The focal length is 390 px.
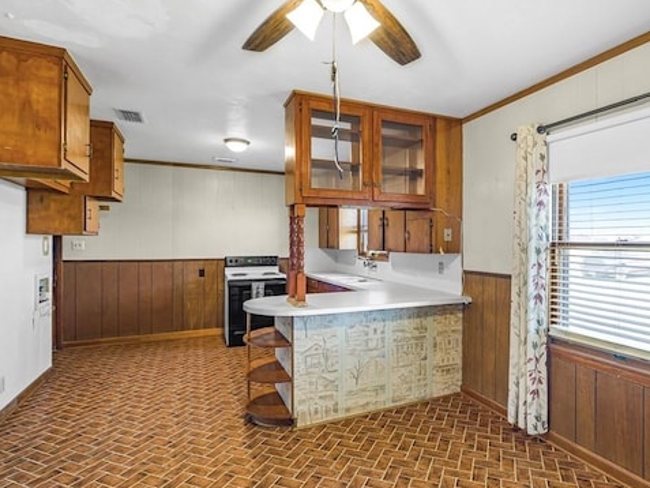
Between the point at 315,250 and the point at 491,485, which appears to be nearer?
the point at 491,485

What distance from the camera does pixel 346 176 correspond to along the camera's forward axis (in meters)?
3.19

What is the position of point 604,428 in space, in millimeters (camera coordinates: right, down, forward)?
(1754, 1159, 2266)

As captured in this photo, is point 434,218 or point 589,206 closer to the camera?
point 589,206

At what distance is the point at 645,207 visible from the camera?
2086 millimetres

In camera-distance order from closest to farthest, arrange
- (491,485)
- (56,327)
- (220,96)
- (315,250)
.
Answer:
(491,485) < (220,96) < (56,327) < (315,250)

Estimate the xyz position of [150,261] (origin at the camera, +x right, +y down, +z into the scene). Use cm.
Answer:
(-248, 25, 589)

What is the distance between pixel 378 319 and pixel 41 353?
3438mm

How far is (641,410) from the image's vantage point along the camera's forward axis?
6.75 ft

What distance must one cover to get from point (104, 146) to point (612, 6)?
14.0 ft

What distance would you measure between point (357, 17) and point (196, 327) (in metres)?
5.43

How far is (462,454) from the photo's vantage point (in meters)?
2.53

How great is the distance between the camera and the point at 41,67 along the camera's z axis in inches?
97.5

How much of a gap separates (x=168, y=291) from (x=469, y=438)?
467cm

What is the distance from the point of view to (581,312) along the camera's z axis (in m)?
2.47

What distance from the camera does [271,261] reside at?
657 cm

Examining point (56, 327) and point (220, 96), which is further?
point (56, 327)

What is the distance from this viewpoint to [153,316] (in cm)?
586

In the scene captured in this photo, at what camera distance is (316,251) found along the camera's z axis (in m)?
6.80

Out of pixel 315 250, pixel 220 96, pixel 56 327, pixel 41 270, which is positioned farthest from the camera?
pixel 315 250

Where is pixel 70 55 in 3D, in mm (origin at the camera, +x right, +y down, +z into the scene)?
(-1556, -1166, 2573)

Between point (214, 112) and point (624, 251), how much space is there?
11.2 ft

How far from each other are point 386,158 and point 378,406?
83.5 inches
